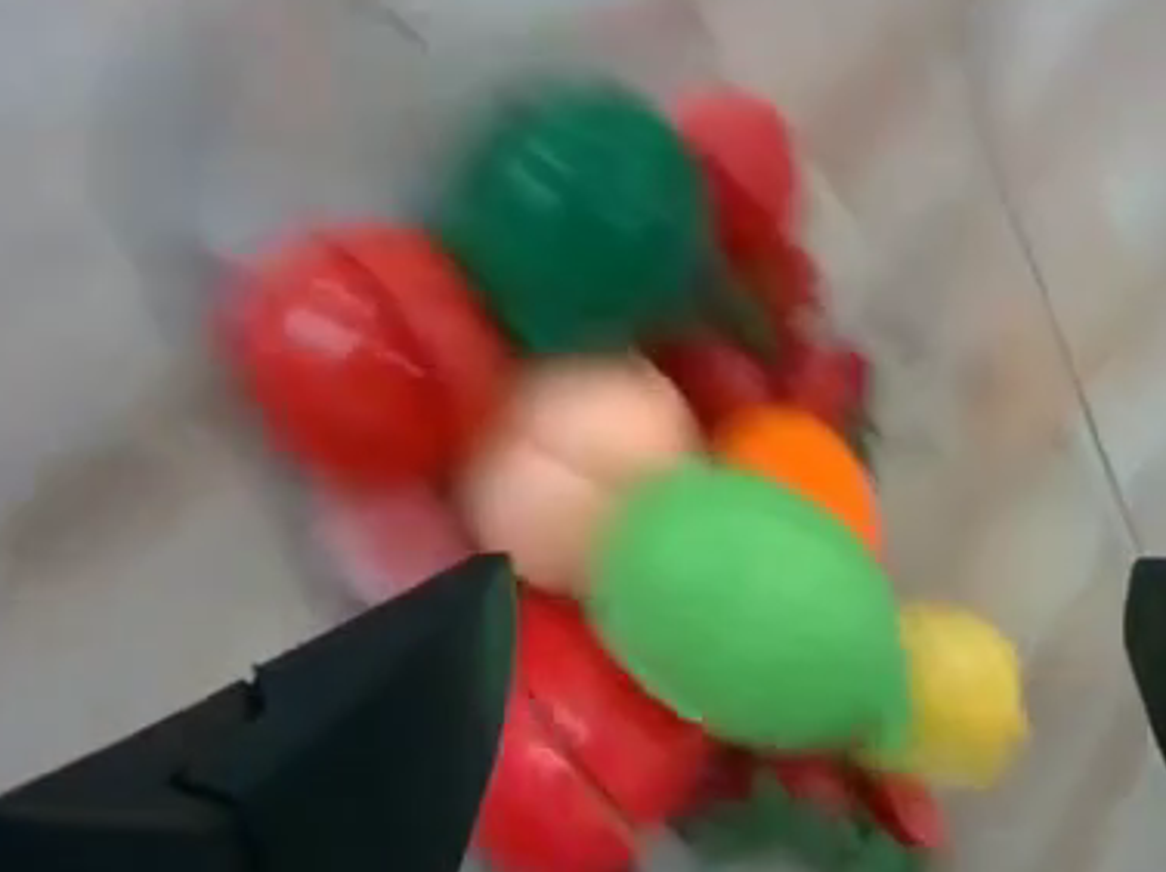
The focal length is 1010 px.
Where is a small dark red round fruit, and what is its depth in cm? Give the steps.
Pixel: (366, 350)
Edges: (299, 240), (438, 478)
Size in the image = √((438 − 299)² + (478 − 240)²) = 276 px
True size ≈ 5.4 cm
Distance from the camera = focal length × true size / size in the image = 1010 × 5.4 / 276 = 19.8 cm
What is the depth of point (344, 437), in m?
0.194
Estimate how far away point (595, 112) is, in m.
0.206
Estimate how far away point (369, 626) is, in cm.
8.5
